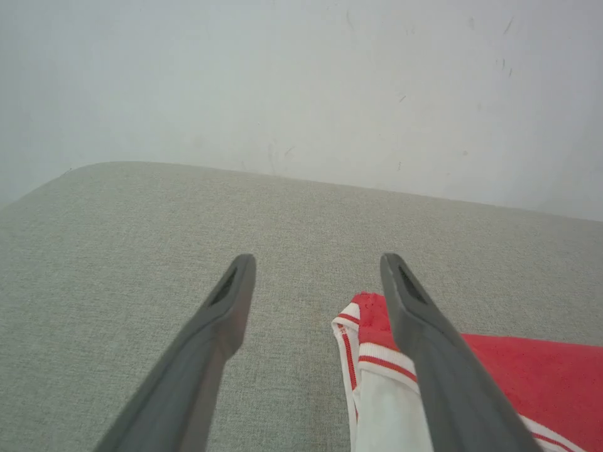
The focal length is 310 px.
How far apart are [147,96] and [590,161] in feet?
2.901

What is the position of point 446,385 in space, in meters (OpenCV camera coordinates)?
(0.029, 0.032, 0.060)

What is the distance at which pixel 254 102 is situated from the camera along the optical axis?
56.8cm

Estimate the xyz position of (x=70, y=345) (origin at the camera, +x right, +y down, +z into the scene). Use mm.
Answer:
(-157, 81, 220)

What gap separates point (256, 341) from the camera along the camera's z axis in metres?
0.224

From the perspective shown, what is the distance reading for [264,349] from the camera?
0.220m

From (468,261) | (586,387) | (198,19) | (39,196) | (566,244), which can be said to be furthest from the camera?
(198,19)

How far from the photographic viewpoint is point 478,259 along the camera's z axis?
31.4 cm

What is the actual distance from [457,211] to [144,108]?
575 mm

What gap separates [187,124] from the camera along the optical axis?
0.604m

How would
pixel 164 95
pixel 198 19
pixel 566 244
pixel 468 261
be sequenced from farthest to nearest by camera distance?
pixel 164 95, pixel 198 19, pixel 566 244, pixel 468 261

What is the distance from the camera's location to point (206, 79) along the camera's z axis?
1.811 ft

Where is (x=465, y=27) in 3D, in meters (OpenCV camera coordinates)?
(0.266, -0.326, 0.466)

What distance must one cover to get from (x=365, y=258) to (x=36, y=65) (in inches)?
26.44

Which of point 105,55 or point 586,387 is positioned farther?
point 105,55

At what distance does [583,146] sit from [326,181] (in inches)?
20.61

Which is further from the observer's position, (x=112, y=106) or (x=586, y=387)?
(x=112, y=106)

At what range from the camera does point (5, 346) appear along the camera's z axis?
0.218 metres

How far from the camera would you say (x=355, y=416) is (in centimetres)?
18.9

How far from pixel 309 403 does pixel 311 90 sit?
0.499 metres

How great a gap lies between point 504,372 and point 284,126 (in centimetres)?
51.5

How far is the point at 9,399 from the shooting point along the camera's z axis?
7.59 inches

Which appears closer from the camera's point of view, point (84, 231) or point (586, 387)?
point (586, 387)
